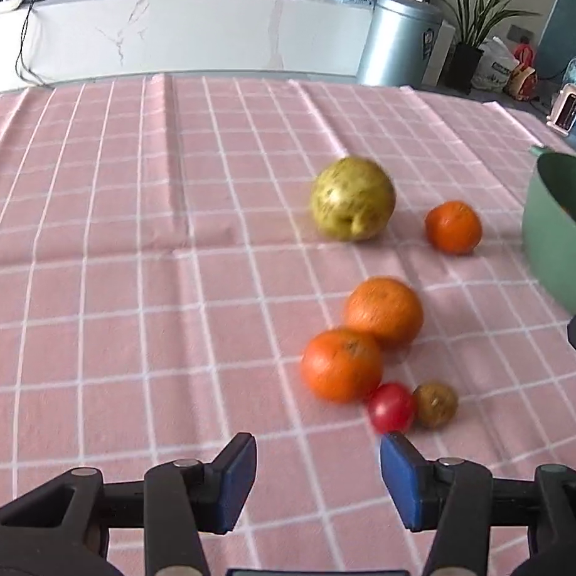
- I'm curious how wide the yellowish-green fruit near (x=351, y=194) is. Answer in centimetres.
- 6.0 centimetres
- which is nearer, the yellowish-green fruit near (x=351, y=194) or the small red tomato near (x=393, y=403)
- the small red tomato
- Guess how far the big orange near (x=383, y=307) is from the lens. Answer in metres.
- 0.271 metres
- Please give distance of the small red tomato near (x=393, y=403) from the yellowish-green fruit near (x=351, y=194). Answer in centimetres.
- 14.9 centimetres
